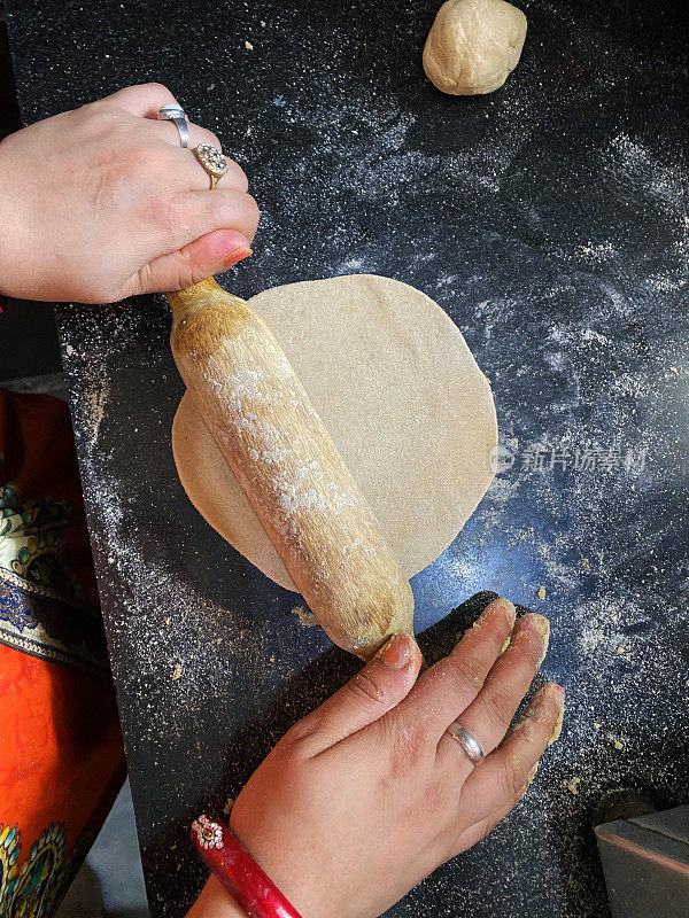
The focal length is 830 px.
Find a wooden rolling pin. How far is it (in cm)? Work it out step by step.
Location: (287, 467)
Endpoints: (187, 288), (384, 639)
Size in the image = √((384 − 187)² + (639 − 288)²) = 403 px
Actual size ≈ 18.2 cm
Distance = focal length × actual size / size in the image = 830 × 18.2 / 403 = 37.5 cm
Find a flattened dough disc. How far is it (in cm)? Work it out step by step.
Location: (368, 414)
Endpoints: (191, 497), (475, 364)
Size in the image = √((475 − 191)² + (497 − 364)²) = 314 px
Actual size ≈ 16.6 cm
Distance = focal length × actual size / size in the image = 830 × 16.6 / 314 = 43.9 cm
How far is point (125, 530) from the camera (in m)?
0.436
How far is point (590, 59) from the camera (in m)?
0.472
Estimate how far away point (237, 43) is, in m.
0.463
